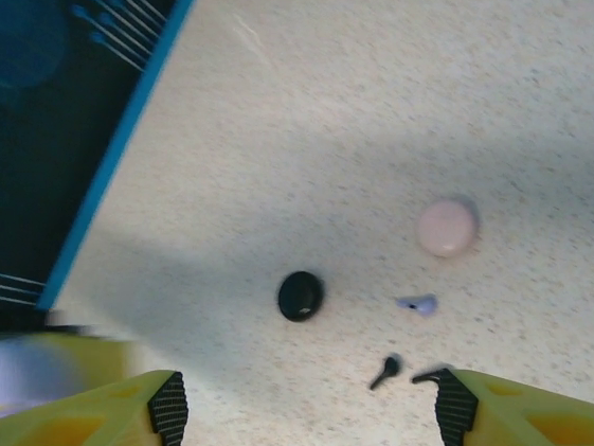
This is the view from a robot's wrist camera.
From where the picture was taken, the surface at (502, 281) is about 31.0cm away.
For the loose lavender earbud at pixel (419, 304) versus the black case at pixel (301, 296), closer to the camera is the loose lavender earbud.
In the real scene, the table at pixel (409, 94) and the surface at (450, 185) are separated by 11.6cm, point to point.
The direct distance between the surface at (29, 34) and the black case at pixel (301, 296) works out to 61.4cm.
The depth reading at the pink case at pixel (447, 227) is 32.8cm.
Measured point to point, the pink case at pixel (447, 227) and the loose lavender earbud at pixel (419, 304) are 6.6cm apart.
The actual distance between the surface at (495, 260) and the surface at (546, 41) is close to 20.0cm.
